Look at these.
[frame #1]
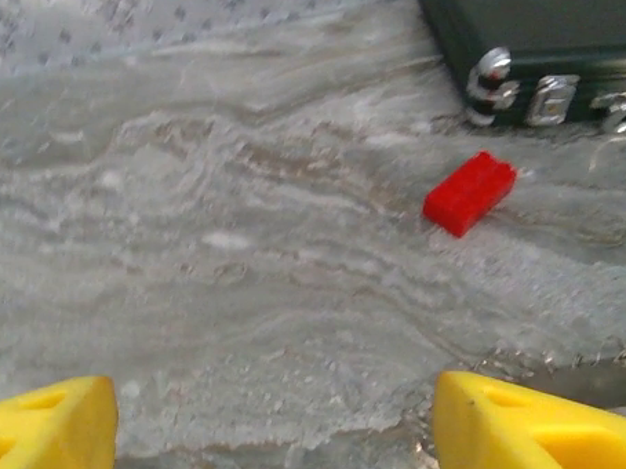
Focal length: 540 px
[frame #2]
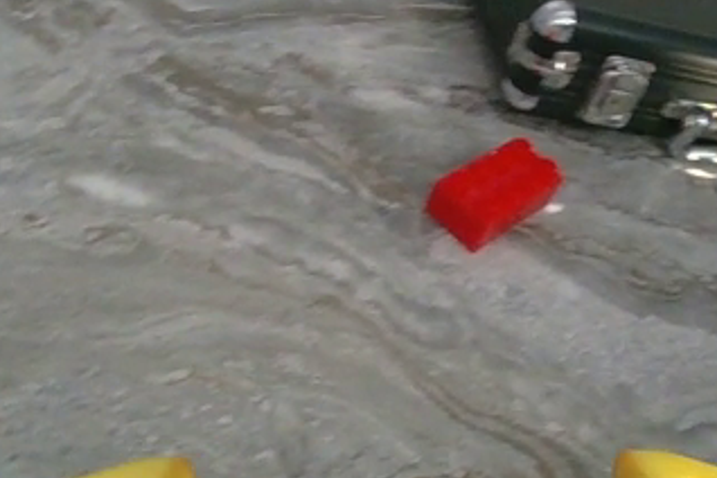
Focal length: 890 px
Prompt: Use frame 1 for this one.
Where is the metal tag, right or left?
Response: right

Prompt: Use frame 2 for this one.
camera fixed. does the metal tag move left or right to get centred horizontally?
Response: left

